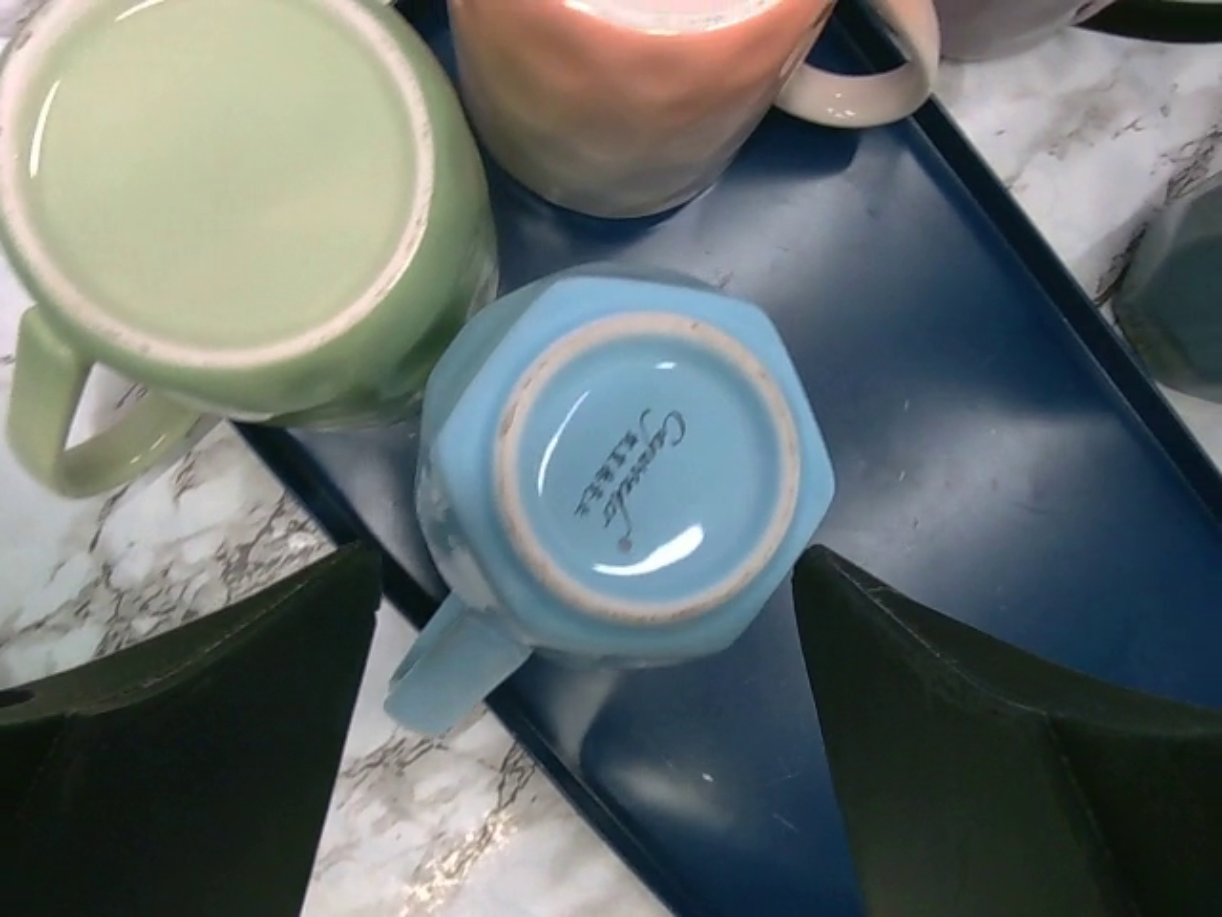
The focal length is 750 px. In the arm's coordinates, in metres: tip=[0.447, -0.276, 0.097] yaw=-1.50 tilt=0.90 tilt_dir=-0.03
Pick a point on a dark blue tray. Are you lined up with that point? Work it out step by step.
Dark blue tray: pixel (1024, 488)
Spot straight below the gripper: (584, 561)
Offset right in the picture ≈ 0.148 m
Offset up in the picture ≈ 0.013 m
Picture right, in the arm's axes = (cos(yaw), sin(yaw)) = (cos(-1.50), sin(-1.50)) = (0.071, -0.997)
Picture up, in the arm's axes = (-sin(yaw), cos(yaw)) = (0.997, 0.071)
Move = offset right × picture right + offset up × picture up = 0.148 × (0.071, -0.997) + 0.013 × (0.997, 0.071) = (0.023, -0.147) m
Goal = tip + move = (0.447, -0.276) + (0.023, -0.147) = (0.470, -0.423) m
Length of the move = √(0.023² + (-0.147)²) = 0.149 m
Lined up (within 0.02 m)? 0.149 ≥ 0.02, so no
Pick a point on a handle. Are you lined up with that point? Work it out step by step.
Handle: pixel (48, 373)
Spot straight below the gripper: (584, 561)
Offset right in the picture ≈ -0.100 m
Offset up in the picture ≈ 0.036 m
Picture right, in the arm's axes = (cos(yaw), sin(yaw)) = (cos(-1.50), sin(-1.50)) = (0.071, -0.997)
Picture up, in the arm's axes = (-sin(yaw), cos(yaw)) = (0.997, 0.071)
Move = offset right × picture right + offset up × picture up = -0.100 × (0.071, -0.997) + 0.036 × (0.997, 0.071) = (0.029, 0.102) m
Goal = tip + move = (0.447, -0.276) + (0.029, 0.102) = (0.476, -0.174) m
Length of the move = √(0.029² + 0.102²) = 0.106 m
Lined up (within 0.02 m)? 0.106 ≥ 0.02, so no
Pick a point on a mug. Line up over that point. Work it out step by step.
Mug: pixel (625, 486)
Spot straight below the gripper: (584, 561)
Offset right in the picture ≈ 0.004 m
Offset up in the picture ≈ 0.015 m
Picture right, in the arm's axes = (cos(yaw), sin(yaw)) = (cos(-1.50), sin(-1.50)) = (0.071, -0.997)
Picture up, in the arm's axes = (-sin(yaw), cos(yaw)) = (0.997, 0.071)
Move = offset right × picture right + offset up × picture up = 0.004 × (0.071, -0.997) + 0.015 × (0.997, 0.071) = (0.015, -0.003) m
Goal = tip + move = (0.447, -0.276) + (0.015, -0.003) = (0.462, -0.279) m
Length of the move = √(0.015² + (-0.003)²) = 0.015 m
Lined up to begin with (within 0.02 m)? 0.015 < 0.02, so yes
